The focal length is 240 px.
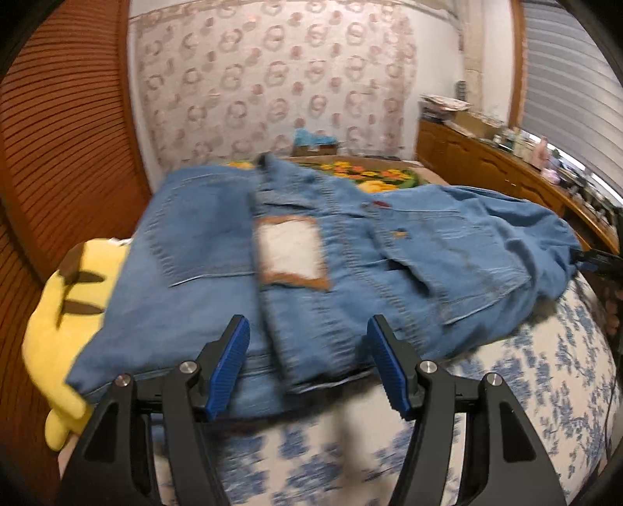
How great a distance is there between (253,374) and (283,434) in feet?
0.157

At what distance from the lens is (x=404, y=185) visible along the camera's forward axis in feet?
3.332

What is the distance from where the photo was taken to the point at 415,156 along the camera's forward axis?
6.500 ft

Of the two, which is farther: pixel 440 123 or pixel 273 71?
pixel 440 123

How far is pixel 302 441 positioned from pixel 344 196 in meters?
0.212

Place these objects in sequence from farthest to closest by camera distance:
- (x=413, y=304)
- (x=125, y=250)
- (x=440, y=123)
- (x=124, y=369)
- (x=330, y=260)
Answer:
(x=440, y=123) → (x=125, y=250) → (x=330, y=260) → (x=413, y=304) → (x=124, y=369)

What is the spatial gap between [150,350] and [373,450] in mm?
139

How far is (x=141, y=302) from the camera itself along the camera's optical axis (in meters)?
0.131

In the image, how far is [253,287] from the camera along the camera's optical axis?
0.153 meters

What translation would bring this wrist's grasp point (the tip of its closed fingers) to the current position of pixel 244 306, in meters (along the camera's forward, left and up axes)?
(0.009, 0.039, 0.006)

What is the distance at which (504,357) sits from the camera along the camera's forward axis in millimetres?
138

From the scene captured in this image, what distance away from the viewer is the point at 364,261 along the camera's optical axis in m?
0.179

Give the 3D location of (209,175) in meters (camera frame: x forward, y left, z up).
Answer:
(0.234, 0.109, 0.091)

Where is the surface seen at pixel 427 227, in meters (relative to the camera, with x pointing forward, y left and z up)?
(0.227, -0.123, 0.033)

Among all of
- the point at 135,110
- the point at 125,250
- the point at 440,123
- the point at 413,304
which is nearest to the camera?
the point at 413,304

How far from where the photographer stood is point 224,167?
24.6 cm

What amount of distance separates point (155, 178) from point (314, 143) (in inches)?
53.51

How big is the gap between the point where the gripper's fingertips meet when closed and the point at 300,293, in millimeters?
20

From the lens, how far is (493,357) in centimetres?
14.1

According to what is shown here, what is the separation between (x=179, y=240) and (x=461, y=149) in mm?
1871

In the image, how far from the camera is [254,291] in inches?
5.93

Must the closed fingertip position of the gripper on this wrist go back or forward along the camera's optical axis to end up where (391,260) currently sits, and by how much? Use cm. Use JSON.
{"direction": "forward", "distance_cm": 5.1}

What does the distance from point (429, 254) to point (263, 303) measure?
145 millimetres

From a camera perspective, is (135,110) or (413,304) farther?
(135,110)

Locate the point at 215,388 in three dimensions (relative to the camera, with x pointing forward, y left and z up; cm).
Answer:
(6.7, 3.2, -4.3)

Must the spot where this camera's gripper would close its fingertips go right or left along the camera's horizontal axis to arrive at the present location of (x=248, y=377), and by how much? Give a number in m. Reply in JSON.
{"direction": "left", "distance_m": 0.031}

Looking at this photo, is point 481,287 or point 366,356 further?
point 481,287
